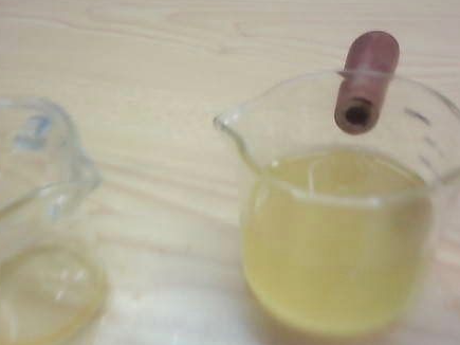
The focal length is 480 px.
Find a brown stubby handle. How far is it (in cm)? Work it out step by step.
Pixel: (366, 82)
Opposite edges: (338, 72), (387, 90)
Apparent size = sqrt((387 - 338)^2 + (90 - 72)^2) = 52 px
Physical size ≈ 1.8 cm
Distance = focal length * physical size / apparent size = 480 * 1.8 / 52 = 16.6 cm
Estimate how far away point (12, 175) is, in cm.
22.3
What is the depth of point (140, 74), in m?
0.276
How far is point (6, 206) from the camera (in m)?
0.206
